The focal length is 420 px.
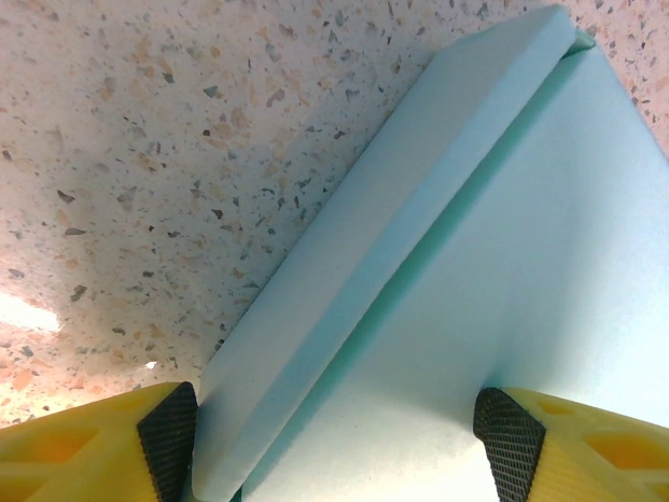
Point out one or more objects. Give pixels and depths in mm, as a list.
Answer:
- paper box (463, 274): 82 mm

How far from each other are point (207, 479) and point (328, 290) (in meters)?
0.041

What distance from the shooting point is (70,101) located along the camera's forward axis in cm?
8.1

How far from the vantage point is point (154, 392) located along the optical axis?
0.269 ft

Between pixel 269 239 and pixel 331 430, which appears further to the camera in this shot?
pixel 269 239

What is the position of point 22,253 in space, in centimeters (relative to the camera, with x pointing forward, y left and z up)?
(8.7, 6.6, -0.1)

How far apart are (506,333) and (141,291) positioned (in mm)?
84

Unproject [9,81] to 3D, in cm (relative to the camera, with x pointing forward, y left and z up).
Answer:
(7.7, 6.1, 3.2)

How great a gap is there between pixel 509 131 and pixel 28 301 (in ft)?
0.344

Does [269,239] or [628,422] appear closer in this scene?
[628,422]

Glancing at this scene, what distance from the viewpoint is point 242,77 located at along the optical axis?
90 mm

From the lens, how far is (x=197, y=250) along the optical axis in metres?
0.099

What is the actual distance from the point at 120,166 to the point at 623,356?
0.130 m

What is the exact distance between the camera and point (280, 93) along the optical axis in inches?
3.69

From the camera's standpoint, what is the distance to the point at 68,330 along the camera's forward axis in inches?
3.75

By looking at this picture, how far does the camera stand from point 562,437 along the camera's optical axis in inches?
2.57

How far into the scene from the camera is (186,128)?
90 mm

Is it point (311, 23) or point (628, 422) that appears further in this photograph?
point (311, 23)
